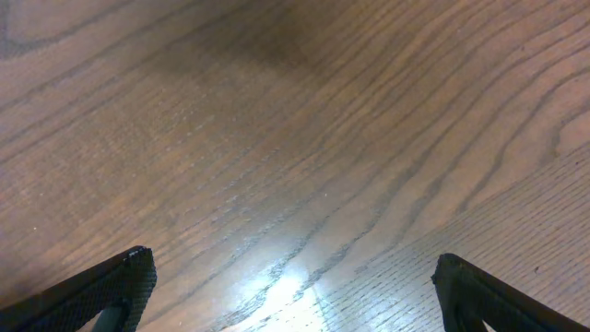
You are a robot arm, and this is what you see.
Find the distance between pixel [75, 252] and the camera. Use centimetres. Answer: 20.9 cm
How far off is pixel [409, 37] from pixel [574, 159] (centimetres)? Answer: 13.8 cm
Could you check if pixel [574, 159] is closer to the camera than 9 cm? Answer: No
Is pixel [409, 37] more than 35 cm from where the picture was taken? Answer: No
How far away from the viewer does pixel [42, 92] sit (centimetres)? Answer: 19.7 cm
